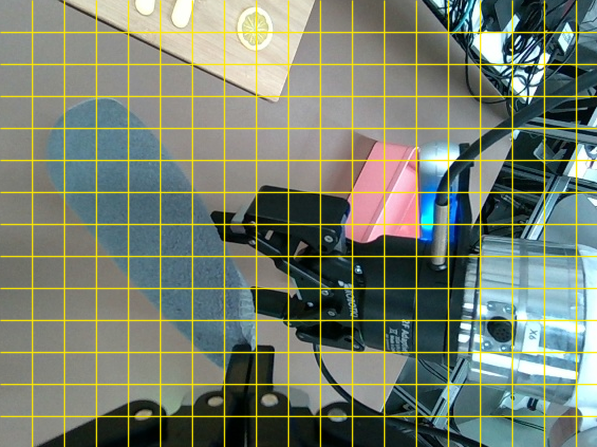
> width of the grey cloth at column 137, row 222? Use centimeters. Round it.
5 centimetres
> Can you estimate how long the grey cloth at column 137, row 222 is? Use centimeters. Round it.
13 centimetres
